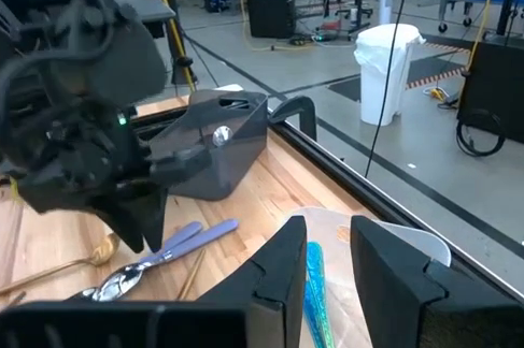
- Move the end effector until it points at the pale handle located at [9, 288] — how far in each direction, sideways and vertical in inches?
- 12.2 inches left and 7.3 inches down
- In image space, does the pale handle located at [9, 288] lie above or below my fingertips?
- below
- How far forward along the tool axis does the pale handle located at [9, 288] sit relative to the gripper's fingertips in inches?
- 7.6 inches
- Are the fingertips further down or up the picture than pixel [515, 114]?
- down
